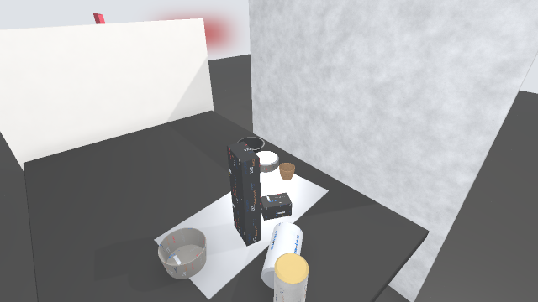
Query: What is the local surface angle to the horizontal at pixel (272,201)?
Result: 1°
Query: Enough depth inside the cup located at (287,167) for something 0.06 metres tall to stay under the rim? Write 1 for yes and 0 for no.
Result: 0
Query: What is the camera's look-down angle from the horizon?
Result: 31°
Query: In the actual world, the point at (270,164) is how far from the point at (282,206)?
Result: 0.20 metres
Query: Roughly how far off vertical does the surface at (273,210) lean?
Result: 1°
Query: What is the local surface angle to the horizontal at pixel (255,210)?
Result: 90°
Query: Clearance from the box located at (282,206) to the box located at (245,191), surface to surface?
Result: 0.03 metres
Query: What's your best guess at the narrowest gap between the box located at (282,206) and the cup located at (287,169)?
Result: 0.10 metres
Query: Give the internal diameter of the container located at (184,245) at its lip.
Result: 0.09 metres
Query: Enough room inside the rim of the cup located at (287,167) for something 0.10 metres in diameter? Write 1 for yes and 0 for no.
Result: 0
